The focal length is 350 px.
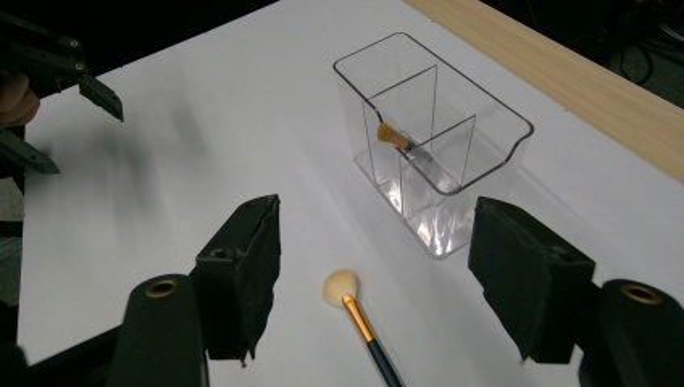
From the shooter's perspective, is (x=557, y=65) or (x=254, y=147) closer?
(x=254, y=147)

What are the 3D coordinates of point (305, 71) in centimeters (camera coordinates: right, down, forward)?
(-4.3, -14.6, 41.9)

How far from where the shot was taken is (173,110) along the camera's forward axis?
1.367 ft

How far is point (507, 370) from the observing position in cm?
21.2

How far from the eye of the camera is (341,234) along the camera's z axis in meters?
0.285

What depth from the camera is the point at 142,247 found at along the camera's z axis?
0.311 meters

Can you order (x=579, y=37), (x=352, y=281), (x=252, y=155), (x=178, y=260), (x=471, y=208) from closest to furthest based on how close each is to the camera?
(x=471, y=208) < (x=352, y=281) < (x=178, y=260) < (x=252, y=155) < (x=579, y=37)

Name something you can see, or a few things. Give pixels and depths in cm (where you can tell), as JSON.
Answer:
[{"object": "leaning brush", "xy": [394, 137], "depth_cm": 18.4}, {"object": "flat brush", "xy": [355, 310], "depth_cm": 24.1}, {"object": "box", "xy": [484, 162]}]

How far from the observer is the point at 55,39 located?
282 millimetres

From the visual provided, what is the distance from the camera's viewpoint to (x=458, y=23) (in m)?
0.462

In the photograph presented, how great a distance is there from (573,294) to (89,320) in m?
0.335

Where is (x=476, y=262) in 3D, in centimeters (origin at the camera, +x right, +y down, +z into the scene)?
(3.7, 1.9, 9.7)

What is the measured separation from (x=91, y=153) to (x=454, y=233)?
1.318ft

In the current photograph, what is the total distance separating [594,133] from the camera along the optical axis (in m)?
0.303

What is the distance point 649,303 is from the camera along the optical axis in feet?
0.202

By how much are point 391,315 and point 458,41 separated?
323 mm

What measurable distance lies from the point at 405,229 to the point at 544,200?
4.35 inches

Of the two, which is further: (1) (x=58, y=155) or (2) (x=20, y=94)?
(1) (x=58, y=155)
